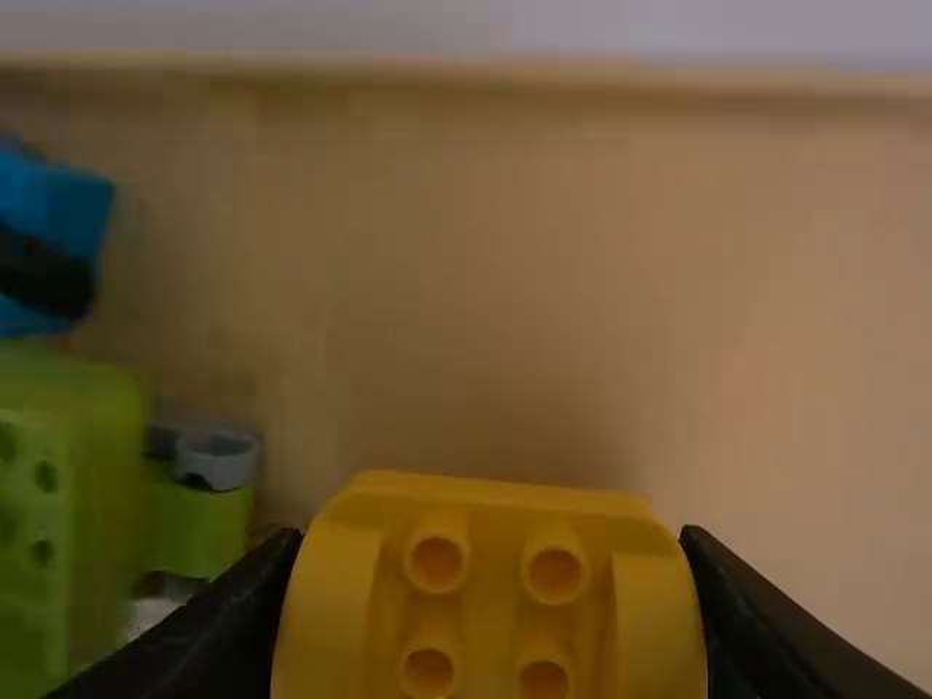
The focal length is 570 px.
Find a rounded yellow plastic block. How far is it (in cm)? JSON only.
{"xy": [495, 583], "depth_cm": 7.5}
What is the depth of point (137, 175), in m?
0.11
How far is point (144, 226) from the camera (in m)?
0.12
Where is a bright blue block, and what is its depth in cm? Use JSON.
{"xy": [66, 211], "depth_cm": 10.6}
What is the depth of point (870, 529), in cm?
11.4
